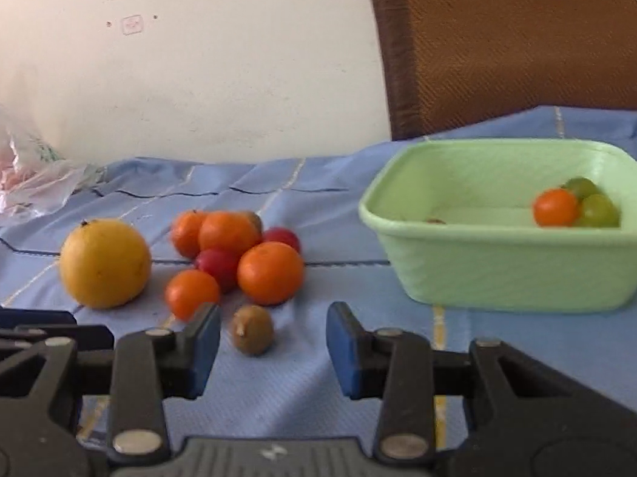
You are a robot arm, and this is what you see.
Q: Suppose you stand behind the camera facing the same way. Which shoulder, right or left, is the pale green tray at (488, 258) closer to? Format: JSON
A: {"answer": "right"}
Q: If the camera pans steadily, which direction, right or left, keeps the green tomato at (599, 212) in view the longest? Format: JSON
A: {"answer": "right"}
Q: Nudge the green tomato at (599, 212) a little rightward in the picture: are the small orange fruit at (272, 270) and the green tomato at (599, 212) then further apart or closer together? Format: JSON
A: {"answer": "further apart"}
